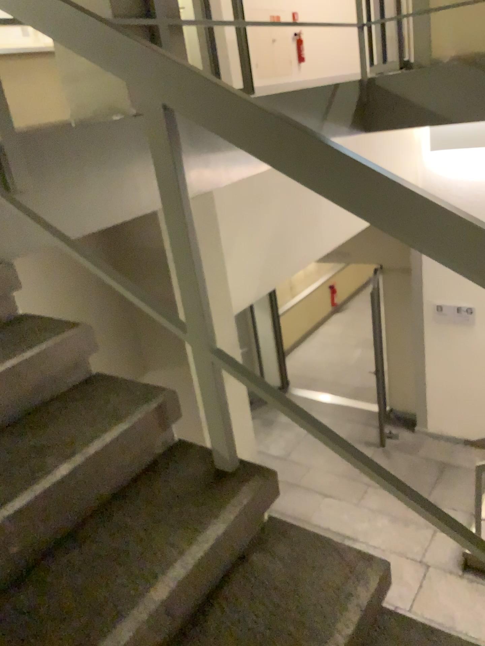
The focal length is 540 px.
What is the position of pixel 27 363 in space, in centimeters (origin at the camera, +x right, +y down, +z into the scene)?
(-55, 12, 139)

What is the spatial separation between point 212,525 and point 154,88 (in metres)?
0.90

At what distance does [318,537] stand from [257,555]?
162 millimetres

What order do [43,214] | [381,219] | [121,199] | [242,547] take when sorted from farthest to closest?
1. [121,199]
2. [43,214]
3. [242,547]
4. [381,219]

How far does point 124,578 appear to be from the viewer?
1.07m

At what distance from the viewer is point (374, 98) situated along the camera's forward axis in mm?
3703

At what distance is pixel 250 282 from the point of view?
3.24 metres

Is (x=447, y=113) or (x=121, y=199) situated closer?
(x=121, y=199)

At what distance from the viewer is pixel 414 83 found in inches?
145

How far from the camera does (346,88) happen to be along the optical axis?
3.47m

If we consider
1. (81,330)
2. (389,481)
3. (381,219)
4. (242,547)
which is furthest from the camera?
(81,330)

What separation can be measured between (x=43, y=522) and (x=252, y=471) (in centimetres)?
50

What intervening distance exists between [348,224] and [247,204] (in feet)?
4.13

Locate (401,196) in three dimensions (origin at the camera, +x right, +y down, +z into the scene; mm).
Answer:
(246, -183, 833)

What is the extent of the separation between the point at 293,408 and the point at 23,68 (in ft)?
4.14

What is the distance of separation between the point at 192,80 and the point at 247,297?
7.48 feet

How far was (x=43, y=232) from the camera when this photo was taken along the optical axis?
5.23 ft

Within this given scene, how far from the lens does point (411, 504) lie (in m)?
1.07

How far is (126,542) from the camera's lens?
3.82 feet

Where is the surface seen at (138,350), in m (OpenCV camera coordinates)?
(-0.49, 0.17, 2.58)

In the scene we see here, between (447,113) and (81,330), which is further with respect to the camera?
(447,113)

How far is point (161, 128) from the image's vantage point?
3.65 ft

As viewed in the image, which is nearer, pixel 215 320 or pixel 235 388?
pixel 235 388
